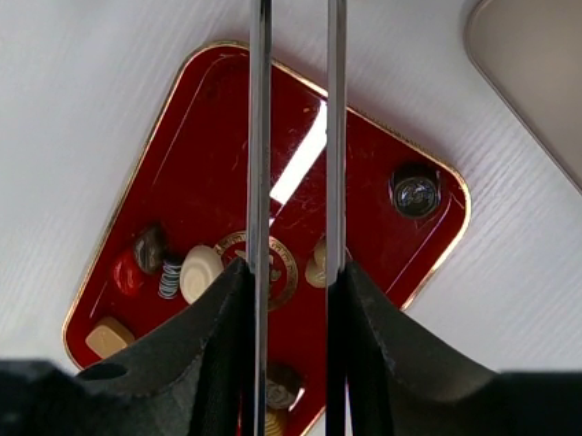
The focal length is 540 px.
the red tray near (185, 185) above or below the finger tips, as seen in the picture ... above
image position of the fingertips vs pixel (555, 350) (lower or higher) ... higher
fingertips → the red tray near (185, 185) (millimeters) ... 177
